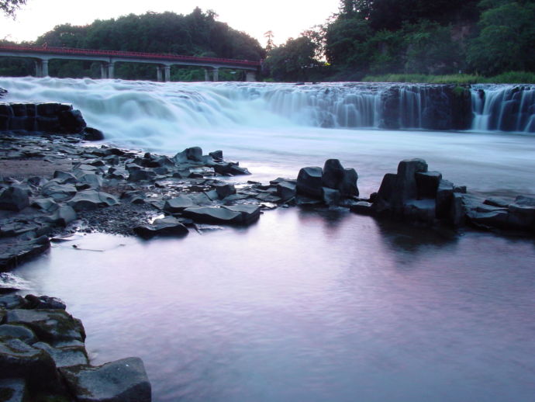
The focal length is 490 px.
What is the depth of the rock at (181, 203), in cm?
493.8
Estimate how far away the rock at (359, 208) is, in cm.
535.9
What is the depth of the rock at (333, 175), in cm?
578.5
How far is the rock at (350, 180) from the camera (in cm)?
577.0
